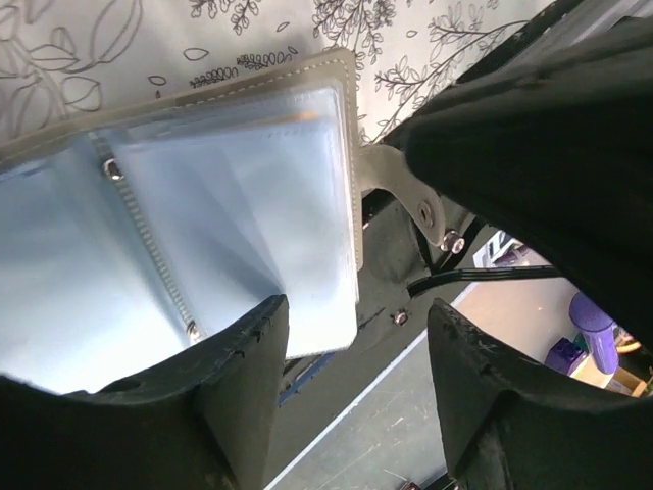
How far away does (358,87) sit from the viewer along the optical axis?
168 millimetres

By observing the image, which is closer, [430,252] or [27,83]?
[27,83]

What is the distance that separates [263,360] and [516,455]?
0.07 meters

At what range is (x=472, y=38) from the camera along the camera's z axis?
191 mm

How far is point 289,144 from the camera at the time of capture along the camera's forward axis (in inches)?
4.95

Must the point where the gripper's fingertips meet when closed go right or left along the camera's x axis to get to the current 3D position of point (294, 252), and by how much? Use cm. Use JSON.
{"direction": "left", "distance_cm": 2.0}

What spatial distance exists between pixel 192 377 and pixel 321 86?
0.10 metres

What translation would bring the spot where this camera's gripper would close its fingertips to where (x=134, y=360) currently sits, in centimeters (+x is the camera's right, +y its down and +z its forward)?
(-7.4, 1.9, 0.3)

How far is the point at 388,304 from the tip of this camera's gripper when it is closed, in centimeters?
10.3

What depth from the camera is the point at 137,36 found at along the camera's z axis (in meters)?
0.12

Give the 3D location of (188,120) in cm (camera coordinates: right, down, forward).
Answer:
(-3.7, -3.3, 12.0)

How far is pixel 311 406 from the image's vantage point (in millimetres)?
253

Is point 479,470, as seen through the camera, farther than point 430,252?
No

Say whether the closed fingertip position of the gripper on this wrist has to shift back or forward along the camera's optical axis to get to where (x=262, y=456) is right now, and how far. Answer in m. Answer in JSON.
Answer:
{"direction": "back", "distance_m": 0.032}

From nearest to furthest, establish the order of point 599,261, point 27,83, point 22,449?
point 22,449, point 599,261, point 27,83

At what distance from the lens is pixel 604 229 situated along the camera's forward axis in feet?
0.21

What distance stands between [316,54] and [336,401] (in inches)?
7.86

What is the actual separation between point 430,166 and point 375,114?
108mm

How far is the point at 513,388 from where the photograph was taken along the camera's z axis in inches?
2.76

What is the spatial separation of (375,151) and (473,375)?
0.379ft

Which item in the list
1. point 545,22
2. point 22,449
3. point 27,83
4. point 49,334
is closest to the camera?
point 22,449

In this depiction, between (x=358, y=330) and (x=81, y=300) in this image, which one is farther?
(x=358, y=330)

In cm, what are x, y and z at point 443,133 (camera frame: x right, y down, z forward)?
(1.9, -1.8, 7.1)

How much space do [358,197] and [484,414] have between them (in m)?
0.12

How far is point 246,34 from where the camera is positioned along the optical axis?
134 mm

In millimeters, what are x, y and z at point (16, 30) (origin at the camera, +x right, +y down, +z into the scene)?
(-69, -48, 104)

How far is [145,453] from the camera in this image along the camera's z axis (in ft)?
0.19
